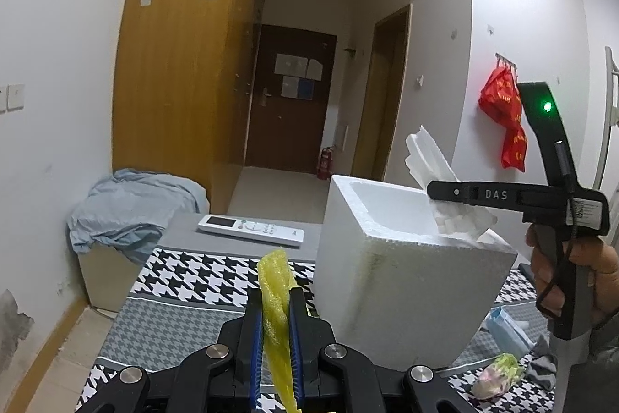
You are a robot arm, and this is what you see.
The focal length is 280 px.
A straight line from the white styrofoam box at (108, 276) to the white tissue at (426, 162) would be 122.0cm long.
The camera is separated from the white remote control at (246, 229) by 50.5cm.
